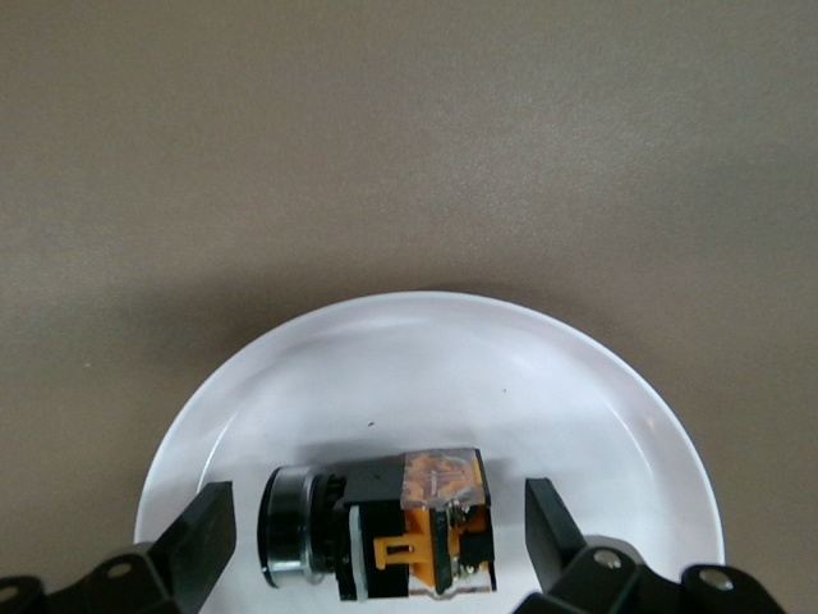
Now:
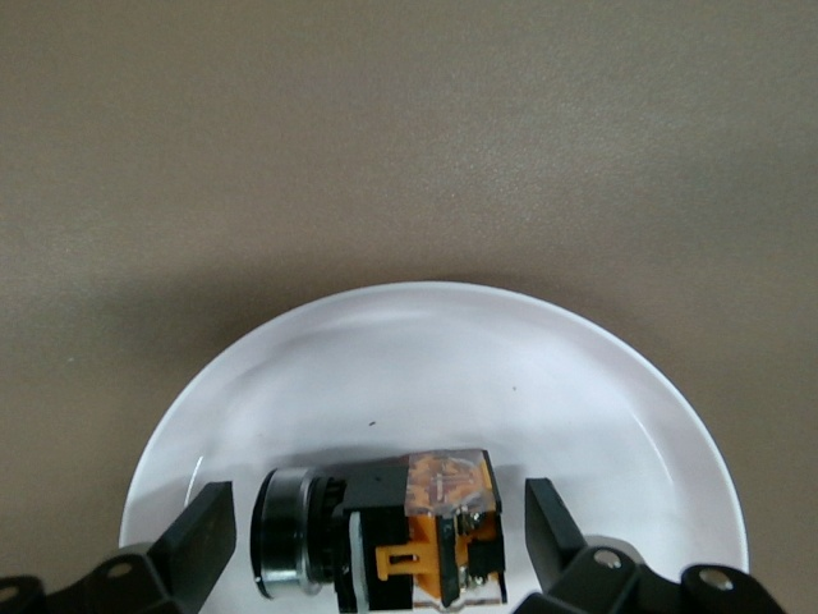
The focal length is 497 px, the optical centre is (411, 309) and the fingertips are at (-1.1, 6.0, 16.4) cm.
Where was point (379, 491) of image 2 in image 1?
[378, 487]
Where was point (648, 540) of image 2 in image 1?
[633, 534]
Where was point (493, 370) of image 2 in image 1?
[485, 373]
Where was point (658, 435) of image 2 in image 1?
[641, 435]
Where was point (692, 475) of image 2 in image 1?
[672, 472]
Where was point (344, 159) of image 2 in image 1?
[344, 176]
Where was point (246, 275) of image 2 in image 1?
[252, 285]
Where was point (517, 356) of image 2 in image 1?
[507, 360]
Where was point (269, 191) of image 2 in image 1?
[273, 206]
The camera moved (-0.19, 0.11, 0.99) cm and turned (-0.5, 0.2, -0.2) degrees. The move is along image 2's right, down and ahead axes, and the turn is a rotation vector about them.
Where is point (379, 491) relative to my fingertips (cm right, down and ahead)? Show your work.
In image 1: (378, 487)
Lens distortion: small
Corrected for the turn = (378, 487) rotated by (0.5, -0.2, 0.2) degrees = (376, 482)
Shift in y = 482 − 491 = -9 px, too small to triangulate
Depth ≈ 13.4 cm
Right of the camera = (x − centre x) × depth ÷ focal length = (379 − 411) × 13.4 ÷ 497 = -0.9 cm
Down from the camera = (y − centre y) × depth ÷ focal length = (491 − 309) × 13.4 ÷ 497 = 4.9 cm
From the fingertips = (right, down, depth) − fingertips = (-0.9, 4.9, 13.4) − (-1.1, 6.0, 16.4) = (0.2, -1.1, -3.0) cm
Would the fingertips close on that exact spot? maybe
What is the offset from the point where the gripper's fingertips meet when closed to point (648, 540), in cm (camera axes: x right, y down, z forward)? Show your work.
In image 1: (633, 534)
Lens distortion: small
Corrected for the turn = (633, 534) rotated by (0.5, -0.2, 0.2) degrees = (629, 529)
Shift in x = 629 − 648 = -19 px
Pixels from centre = 629 − 411 = 218 px
Depth = (focal length × move right − pixels from centre × move ahead) ÷ shift = (497 × (-0.19) − 218 × 0.99) ÷ (-19) = (-94.43 − 215.82) ÷ (-19) = -310.25 ÷ (-19) = 16.3 cm
Right of the camera ≈ 7.9 cm
Down from the camera ≈ 7.7 cm
From the fingertips = (right, down, depth) − fingertips = (7.9, 7.7, 16.3) − (-1.1, 6.0, 16.4) = (9.0, 1.7, -0.1) cm
Would the fingertips close on that exact spot? no
